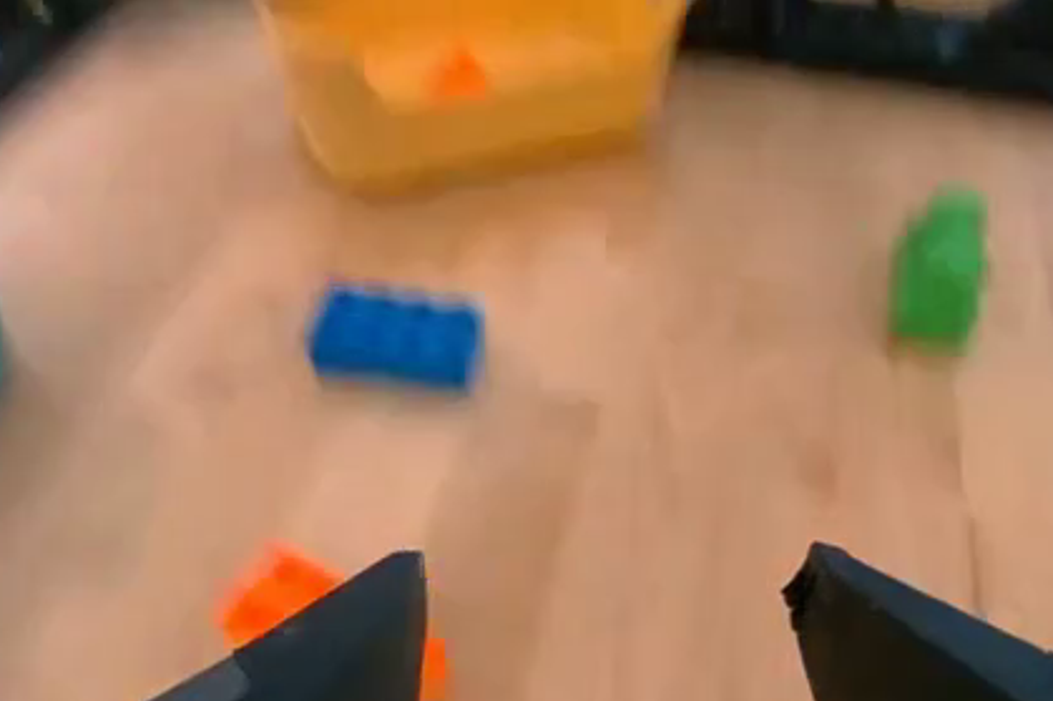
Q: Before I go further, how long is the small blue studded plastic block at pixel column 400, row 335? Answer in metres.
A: 0.064
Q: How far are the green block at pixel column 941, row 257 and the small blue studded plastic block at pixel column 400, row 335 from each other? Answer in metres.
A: 0.218
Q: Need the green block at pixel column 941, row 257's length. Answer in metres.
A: 0.068
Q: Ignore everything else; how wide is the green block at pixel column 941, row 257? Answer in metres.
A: 0.036
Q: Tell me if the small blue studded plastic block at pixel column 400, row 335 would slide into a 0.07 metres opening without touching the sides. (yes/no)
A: Yes
